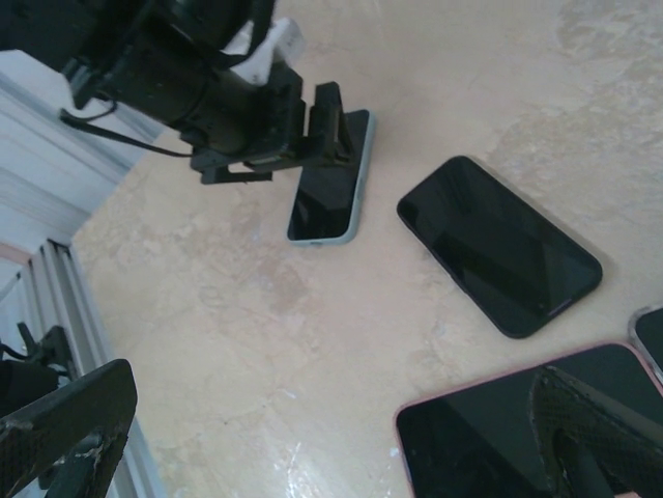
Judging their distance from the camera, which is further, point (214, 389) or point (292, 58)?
point (214, 389)

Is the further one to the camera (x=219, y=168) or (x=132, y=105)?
(x=219, y=168)

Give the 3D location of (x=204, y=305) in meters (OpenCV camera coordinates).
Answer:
(-0.130, 0.061, 0.425)

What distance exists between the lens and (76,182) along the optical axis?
2.209 ft

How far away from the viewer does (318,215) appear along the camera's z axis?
0.39 m

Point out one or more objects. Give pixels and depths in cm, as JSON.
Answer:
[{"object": "pink-cased phone", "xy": [487, 437], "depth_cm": 24.3}]

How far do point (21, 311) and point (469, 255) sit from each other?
66.6 cm

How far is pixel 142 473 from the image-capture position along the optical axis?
37.3cm

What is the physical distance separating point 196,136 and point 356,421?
0.23 metres

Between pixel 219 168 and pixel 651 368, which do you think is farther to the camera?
pixel 219 168

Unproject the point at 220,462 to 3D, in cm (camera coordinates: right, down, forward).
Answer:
(-9.0, 17.8, 33.5)

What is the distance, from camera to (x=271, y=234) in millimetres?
422

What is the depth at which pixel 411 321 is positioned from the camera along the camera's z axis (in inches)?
12.08

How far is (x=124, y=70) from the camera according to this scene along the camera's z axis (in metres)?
0.21

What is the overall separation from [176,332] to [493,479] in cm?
32.6

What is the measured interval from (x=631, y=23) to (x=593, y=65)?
4.4 cm

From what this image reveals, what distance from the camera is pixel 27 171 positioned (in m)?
0.63

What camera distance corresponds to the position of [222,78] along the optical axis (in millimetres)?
265
